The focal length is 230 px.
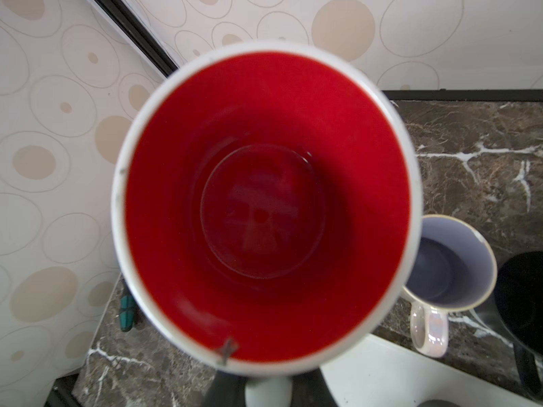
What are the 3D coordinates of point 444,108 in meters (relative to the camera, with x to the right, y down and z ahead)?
(0.287, -0.148, 0.379)

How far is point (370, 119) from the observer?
7.2cm

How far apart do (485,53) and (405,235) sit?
1.485ft

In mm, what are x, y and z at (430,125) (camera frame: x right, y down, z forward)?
(264, -121, 379)

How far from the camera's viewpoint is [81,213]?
0.492 m

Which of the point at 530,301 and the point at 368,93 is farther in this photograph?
the point at 530,301

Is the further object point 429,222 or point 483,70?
point 483,70

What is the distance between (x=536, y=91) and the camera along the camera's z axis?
352 millimetres

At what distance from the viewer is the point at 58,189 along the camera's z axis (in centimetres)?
44.9

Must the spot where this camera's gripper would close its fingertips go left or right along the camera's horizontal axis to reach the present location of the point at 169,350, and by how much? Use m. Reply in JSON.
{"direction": "left", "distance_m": 0.191}

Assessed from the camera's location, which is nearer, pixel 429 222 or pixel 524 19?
pixel 429 222

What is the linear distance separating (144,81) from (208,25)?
22.2cm

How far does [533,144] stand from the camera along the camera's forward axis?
1.051 feet

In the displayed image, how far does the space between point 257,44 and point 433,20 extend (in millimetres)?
406

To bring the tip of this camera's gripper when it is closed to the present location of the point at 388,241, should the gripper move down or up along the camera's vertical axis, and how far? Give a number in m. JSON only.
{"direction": "up", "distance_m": 0.038}

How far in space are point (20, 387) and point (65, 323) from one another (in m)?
0.117

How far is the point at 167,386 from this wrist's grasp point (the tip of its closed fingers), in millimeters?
446

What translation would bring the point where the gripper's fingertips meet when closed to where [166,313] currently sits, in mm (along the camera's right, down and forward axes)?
(-27, -21, -33)

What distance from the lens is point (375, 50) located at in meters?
0.391

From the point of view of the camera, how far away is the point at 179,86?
0.220ft

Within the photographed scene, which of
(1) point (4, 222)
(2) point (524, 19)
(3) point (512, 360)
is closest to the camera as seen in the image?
(3) point (512, 360)

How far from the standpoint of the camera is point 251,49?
6.6cm

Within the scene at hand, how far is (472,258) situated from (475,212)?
0.128 m

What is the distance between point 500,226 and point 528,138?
0.130 metres

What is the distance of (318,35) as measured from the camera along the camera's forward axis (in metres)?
0.401

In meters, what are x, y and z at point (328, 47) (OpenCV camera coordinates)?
(0.103, -0.268, 0.416)

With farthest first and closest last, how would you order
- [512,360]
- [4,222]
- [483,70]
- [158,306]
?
[4,222] → [483,70] → [512,360] → [158,306]
